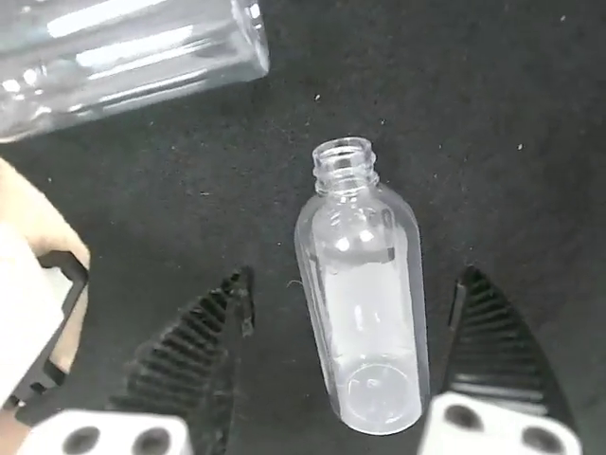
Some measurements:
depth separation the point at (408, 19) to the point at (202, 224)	29 mm.
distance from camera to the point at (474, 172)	160 mm.
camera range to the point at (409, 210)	164 mm.
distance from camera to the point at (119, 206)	162 mm.
